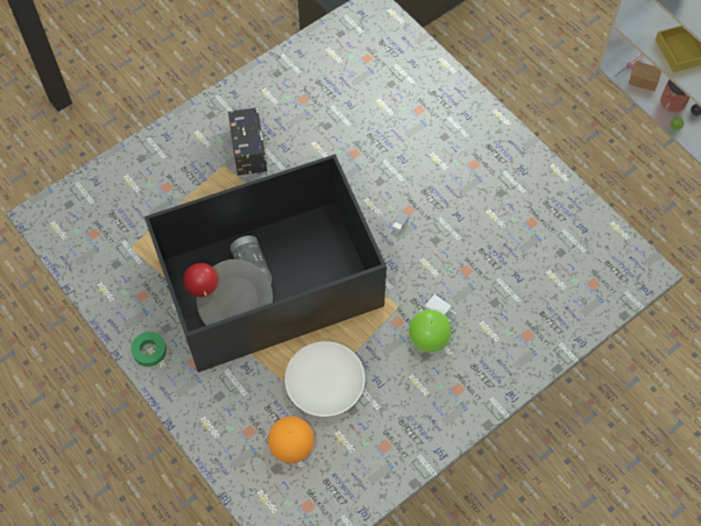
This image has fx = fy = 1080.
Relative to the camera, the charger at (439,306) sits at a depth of 6.8 ft.
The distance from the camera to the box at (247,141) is 7.2 ft.
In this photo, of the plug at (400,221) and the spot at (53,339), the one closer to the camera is the plug at (400,221).
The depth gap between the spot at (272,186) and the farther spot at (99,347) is 3.3 ft.
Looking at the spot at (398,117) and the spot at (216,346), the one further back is the spot at (398,117).
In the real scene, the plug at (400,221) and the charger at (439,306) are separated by 0.7 ft, point to point.
